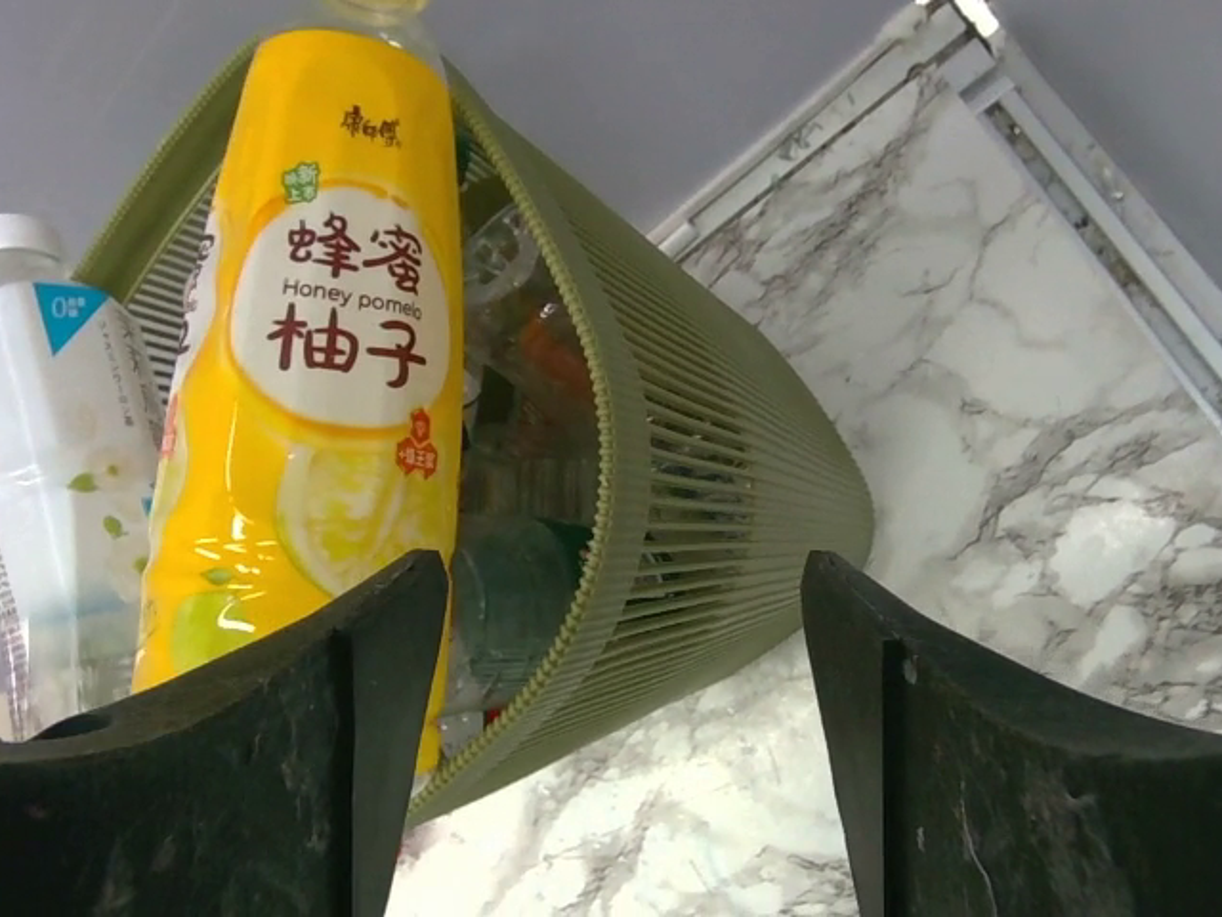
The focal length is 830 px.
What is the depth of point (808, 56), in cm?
48.4
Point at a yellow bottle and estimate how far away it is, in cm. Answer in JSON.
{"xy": [310, 444], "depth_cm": 17.1}
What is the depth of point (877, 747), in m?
0.101
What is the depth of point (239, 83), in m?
0.282
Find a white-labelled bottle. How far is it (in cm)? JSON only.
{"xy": [35, 348], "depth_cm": 26.5}
